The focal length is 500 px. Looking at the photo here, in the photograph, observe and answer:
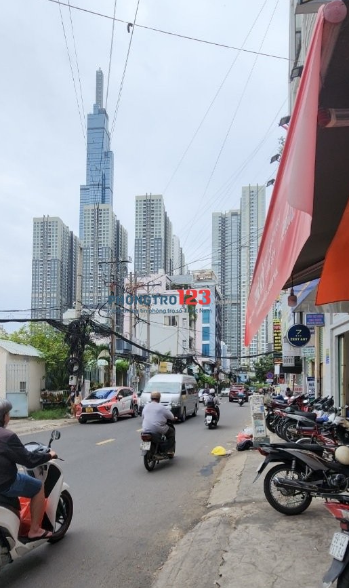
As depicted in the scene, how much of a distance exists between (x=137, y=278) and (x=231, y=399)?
19.2 m

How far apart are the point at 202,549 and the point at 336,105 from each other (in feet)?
13.5

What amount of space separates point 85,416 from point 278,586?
1786 cm

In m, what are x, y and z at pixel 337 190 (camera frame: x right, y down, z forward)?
(1.56, -0.98, 4.78)

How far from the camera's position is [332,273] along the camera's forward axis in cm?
486

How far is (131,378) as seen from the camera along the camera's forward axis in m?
38.5

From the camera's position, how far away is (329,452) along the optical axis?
6898 mm

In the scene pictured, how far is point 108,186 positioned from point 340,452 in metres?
14.8

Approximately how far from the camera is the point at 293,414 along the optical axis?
10300 millimetres

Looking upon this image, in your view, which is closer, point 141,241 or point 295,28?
point 295,28

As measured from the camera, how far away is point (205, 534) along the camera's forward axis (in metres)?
5.33

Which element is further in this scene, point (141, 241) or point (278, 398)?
point (141, 241)

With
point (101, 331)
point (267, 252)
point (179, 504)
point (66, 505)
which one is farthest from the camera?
point (101, 331)

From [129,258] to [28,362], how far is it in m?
10.6

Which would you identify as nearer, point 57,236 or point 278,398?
point 278,398

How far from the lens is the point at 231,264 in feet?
109

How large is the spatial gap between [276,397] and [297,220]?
1741cm

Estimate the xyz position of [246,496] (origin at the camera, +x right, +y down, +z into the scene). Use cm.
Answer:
(97, 275, 678)

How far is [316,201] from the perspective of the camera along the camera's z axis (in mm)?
4984

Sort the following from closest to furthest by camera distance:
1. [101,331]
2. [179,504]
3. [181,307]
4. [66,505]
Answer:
[66,505] → [179,504] → [101,331] → [181,307]

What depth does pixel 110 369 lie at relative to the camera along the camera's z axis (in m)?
31.0

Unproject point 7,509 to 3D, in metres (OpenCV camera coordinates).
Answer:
(-1.33, 1.72, 3.93)

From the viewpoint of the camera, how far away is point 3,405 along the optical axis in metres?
4.25
